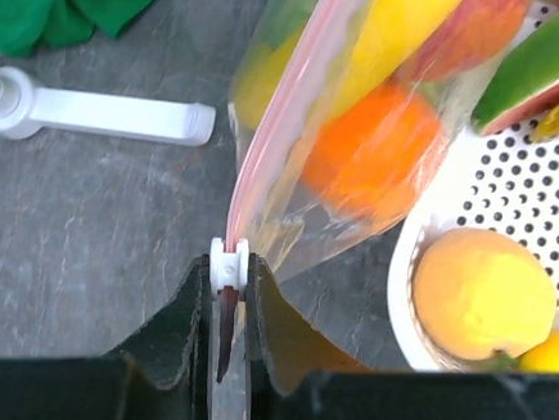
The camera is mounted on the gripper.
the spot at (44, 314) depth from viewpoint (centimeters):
41.0
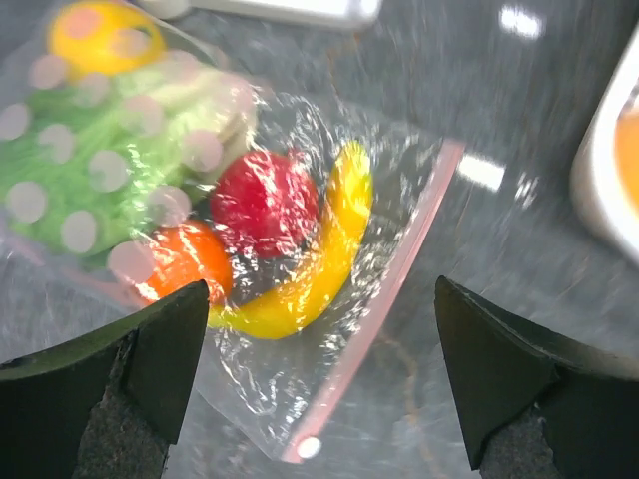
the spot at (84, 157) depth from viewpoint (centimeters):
23.8
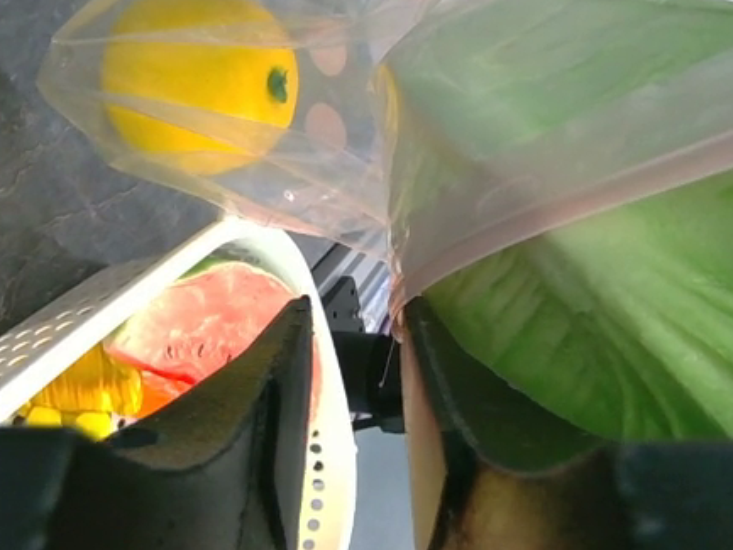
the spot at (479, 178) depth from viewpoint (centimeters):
13.1
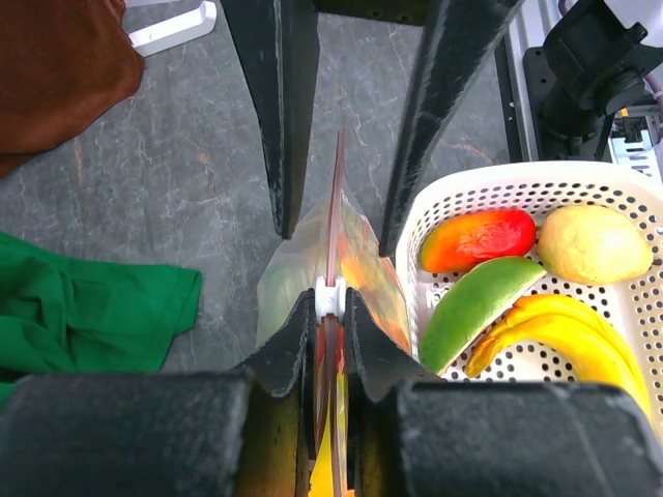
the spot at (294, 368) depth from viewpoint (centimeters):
8.2
